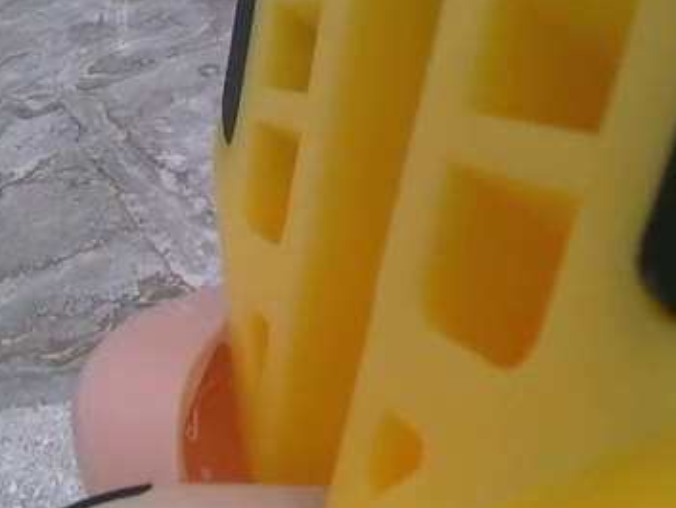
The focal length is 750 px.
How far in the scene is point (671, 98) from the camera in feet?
0.099

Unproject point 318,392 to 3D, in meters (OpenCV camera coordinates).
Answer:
(-0.002, 0.011, 0.062)

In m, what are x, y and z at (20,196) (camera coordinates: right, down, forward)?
(-0.150, -0.027, 0.354)

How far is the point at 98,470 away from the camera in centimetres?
6.2

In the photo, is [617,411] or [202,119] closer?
[617,411]

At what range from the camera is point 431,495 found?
4.2cm

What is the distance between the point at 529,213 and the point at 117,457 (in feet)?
0.128

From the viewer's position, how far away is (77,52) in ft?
1.446

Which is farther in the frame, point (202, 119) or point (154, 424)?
point (202, 119)

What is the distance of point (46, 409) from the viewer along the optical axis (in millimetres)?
282

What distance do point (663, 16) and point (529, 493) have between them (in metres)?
0.022

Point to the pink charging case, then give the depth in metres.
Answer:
(142, 405), 0.062 metres

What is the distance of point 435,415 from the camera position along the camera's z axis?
0.042 metres

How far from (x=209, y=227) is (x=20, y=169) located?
3.83 inches

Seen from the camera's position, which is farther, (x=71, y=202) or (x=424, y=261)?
(x=71, y=202)

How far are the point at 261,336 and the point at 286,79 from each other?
0.077 ft

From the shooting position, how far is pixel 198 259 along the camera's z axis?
34.9cm

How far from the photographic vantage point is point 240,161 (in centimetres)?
7.2
